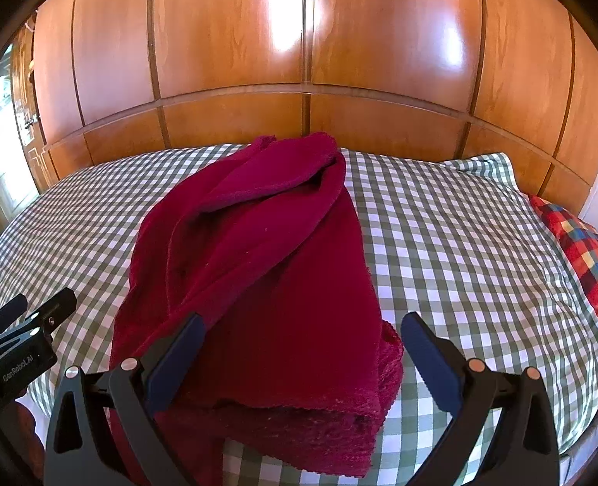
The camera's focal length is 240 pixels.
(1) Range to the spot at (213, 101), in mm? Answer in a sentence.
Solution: Looking through the camera, the spot at (213, 101) is about 443 millimetres away.
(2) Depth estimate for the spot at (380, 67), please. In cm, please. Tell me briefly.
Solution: The spot at (380, 67) is at a depth of 37.7 centimetres.
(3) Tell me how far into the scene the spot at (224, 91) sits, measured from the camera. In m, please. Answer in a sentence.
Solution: In camera coordinates, the spot at (224, 91) has a depth of 0.428 metres.
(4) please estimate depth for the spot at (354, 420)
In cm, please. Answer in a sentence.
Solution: The spot at (354, 420) lies at roughly 8.7 centimetres from the camera.
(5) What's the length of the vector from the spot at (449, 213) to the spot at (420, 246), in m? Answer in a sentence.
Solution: The direct distance between the spot at (449, 213) and the spot at (420, 246) works out to 0.131 metres.
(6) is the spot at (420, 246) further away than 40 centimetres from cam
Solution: No.
